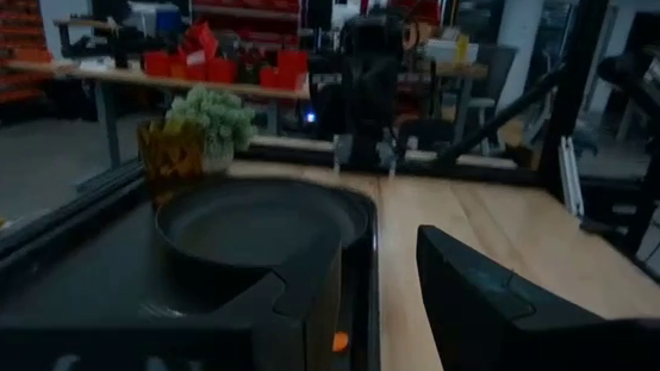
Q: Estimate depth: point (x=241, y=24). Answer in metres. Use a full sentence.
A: The distance from the camera to point (x=241, y=24) is 3.670 metres.
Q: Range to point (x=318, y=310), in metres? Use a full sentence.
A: The camera is separated from point (x=318, y=310) by 0.067 metres.
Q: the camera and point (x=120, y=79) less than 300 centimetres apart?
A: yes
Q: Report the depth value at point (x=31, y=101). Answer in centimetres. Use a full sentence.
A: Point (x=31, y=101) is at a depth of 420.0 centimetres.
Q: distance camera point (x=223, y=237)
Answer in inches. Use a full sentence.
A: Looking through the camera, point (x=223, y=237) is about 19.4 inches away.
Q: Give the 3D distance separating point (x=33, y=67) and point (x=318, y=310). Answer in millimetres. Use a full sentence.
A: The distance separating point (x=33, y=67) and point (x=318, y=310) is roughly 3326 millimetres.
